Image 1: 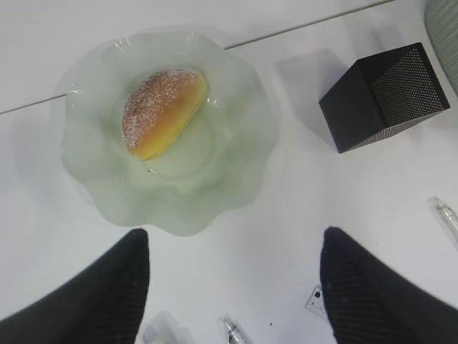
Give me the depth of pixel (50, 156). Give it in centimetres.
39.9 cm

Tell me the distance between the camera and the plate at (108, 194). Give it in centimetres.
35.5 cm

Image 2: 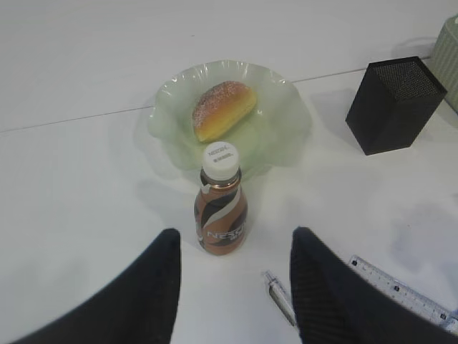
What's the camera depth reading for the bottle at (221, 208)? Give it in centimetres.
33.4 cm

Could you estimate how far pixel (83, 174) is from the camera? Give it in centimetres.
47.8 cm

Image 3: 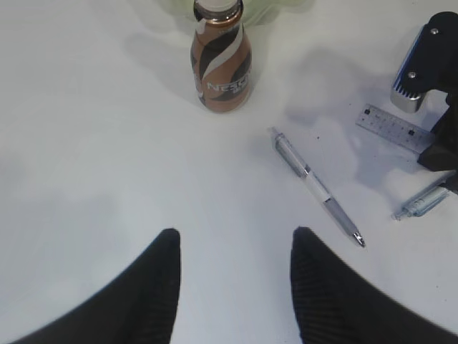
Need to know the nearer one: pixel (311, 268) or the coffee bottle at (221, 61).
pixel (311, 268)

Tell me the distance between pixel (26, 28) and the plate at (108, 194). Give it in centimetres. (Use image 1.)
23.9 cm

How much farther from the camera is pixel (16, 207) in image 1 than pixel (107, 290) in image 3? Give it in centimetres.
30.4 cm

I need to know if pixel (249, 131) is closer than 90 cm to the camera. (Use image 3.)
yes

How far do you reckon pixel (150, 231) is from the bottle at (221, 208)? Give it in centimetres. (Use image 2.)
13.9 cm

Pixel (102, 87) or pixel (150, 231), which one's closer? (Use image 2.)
pixel (150, 231)

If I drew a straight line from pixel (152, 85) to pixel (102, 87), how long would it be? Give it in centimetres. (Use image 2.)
7.9 cm

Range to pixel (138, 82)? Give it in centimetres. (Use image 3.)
40.1 cm

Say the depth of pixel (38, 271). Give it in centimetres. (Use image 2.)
40.2 cm

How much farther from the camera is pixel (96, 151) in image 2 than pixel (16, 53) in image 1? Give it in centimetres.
8.3 cm

